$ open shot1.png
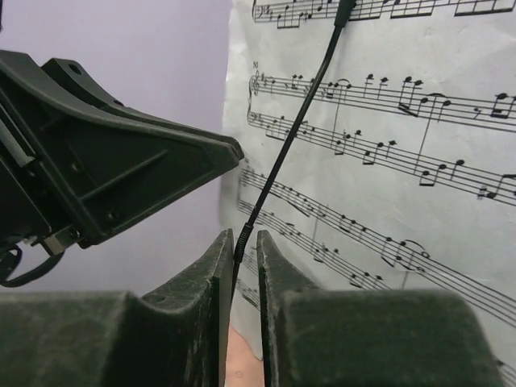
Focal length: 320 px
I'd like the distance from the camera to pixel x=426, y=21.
11.0 cm.

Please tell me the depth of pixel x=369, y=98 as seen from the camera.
12.8 cm.

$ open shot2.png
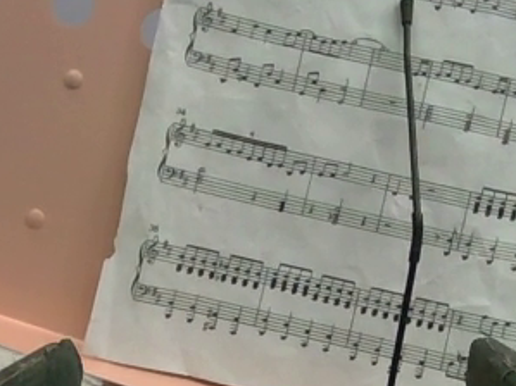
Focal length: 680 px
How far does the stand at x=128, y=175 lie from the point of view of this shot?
29.8 cm.

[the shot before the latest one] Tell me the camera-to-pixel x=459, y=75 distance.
10.5 cm.

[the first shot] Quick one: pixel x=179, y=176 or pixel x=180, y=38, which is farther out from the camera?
Pixel x=180, y=38.

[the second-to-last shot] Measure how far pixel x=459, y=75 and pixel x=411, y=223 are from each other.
5.5 cm.

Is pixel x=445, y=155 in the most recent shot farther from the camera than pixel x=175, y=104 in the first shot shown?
No.

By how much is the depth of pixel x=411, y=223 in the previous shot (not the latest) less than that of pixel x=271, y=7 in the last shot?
18.3 cm.

